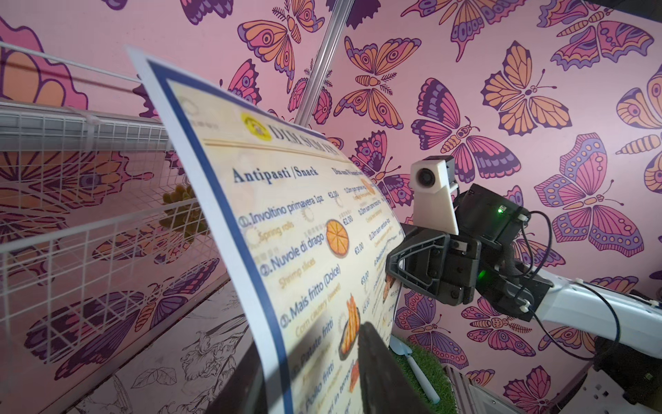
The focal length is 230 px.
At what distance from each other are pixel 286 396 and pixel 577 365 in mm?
957

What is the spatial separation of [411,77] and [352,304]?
0.665 metres

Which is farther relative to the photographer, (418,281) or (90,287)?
(90,287)

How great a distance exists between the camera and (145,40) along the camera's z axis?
0.898 ft

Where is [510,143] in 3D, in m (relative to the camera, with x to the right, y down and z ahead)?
(0.483, -0.141, 0.587)

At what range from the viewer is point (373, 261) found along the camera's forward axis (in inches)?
6.60

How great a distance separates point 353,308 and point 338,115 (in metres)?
0.647

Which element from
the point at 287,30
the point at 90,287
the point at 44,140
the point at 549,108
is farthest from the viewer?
the point at 549,108

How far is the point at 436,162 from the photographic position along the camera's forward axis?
0.247 meters

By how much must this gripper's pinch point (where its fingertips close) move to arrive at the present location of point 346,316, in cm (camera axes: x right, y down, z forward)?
(1.3, 0.3, 2.0)

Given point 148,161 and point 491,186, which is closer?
point 148,161

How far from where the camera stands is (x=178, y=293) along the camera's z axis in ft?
1.770

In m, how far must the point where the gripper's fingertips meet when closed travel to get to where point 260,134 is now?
0.085

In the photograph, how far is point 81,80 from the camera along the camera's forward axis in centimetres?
23.6

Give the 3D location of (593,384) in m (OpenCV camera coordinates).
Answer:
(0.430, 0.266, 0.365)

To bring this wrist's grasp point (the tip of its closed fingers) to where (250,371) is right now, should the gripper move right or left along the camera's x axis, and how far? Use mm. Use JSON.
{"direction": "left", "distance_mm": 20}

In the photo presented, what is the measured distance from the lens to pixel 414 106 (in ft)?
2.085

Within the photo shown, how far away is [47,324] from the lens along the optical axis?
0.996ft

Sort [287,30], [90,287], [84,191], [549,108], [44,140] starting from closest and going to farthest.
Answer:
1. [44,140]
2. [84,191]
3. [90,287]
4. [287,30]
5. [549,108]

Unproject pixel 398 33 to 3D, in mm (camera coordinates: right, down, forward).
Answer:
(209, -423, 619)

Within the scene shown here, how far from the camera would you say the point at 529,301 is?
0.297 m

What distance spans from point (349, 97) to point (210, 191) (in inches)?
27.02

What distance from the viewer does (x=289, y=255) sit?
0.289ft

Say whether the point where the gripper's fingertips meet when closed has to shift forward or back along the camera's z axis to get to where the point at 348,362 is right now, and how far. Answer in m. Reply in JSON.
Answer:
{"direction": "forward", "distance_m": 0.018}

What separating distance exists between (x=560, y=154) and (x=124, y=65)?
860 mm

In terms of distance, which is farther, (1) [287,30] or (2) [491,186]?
(2) [491,186]

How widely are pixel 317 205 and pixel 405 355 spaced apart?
70.2 cm
